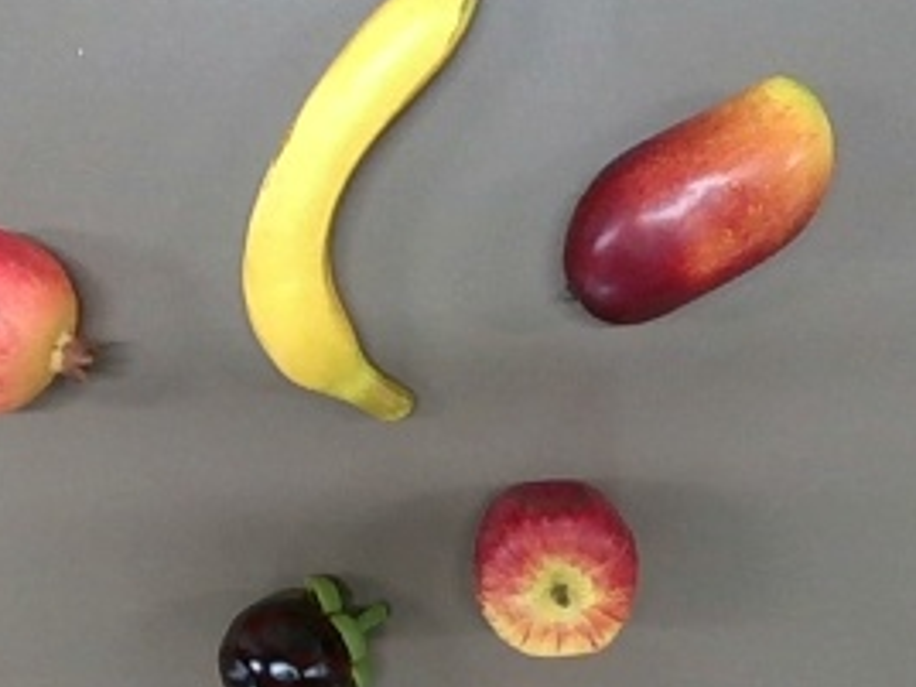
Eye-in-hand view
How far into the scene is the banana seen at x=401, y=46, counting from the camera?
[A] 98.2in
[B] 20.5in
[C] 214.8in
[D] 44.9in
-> B
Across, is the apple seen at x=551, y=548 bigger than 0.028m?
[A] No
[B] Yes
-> B
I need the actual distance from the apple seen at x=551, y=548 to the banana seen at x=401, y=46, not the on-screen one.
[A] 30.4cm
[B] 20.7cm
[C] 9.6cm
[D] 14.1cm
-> B
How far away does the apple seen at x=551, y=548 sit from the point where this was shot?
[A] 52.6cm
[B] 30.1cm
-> A
